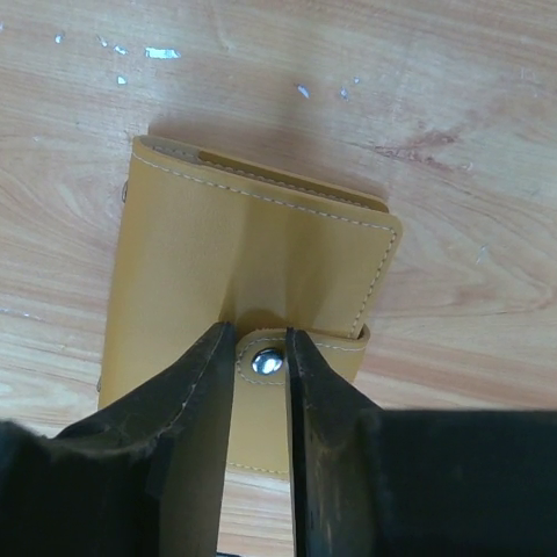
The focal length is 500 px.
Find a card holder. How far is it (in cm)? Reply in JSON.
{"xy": [257, 246], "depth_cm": 14.3}
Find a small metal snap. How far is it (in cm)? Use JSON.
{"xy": [267, 360], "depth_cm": 15.8}
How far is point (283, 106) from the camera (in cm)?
13.5
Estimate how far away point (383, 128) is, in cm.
13.7
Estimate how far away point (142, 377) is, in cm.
16.8
